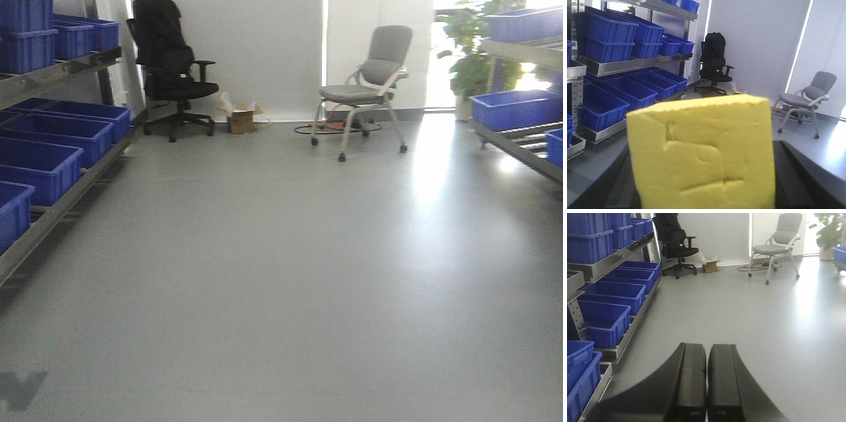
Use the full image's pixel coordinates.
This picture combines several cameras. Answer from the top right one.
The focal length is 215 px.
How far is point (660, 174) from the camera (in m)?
0.077
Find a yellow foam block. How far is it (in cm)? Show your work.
Pixel: (702, 152)
Edge pixels: (631, 160), (772, 150)
Span in the image = √((772 − 631)² + (160 − 150)²) = 141 px
Actual span ≈ 5.1 cm
Depth = focal length × actual span / span in the image = 215 × 5.1 / 141 = 7.8 cm
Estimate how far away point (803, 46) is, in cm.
382.4
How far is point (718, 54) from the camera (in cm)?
393.2
